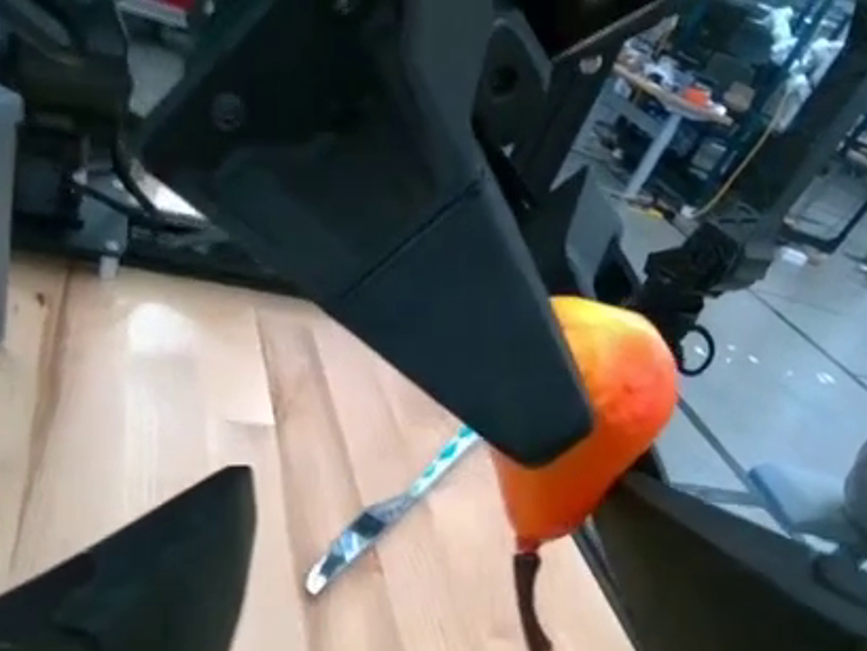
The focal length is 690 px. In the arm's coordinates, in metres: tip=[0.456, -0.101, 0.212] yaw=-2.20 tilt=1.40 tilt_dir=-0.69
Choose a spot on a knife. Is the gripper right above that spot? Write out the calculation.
Knife: at (361, 535)
Going straight down, the gripper lands at: (433, 503)
Error right in the picture ~ 0.053 m, after correcting for the viewing angle (in raw pixels, the point is left of the landing spot)
Error up in the picture ~ 0.206 m, after correcting for the viewing angle (in raw pixels, the point is below the landing spot)
Picture right, in the arm's axes = (cos(yaw), sin(yaw)) = (cos(-2.20), sin(-2.20)) = (-0.589, -0.808)
Picture up, in the arm's axes = (-sin(yaw), cos(yaw)) = (0.808, -0.589)
Move = error right * picture right + error up * picture up = 0.053 * (-0.589, -0.808) + 0.206 * (0.808, -0.589) = (0.135, -0.164) m
Goal = tip + move = (0.456, -0.101) + (0.135, -0.164) = (0.591, -0.265) m
Length of the move = sqrt(0.135**2 + (-0.164)**2) = 0.212 m
Lined up (within 0.02 m)? 0.212 >= 0.02, so no
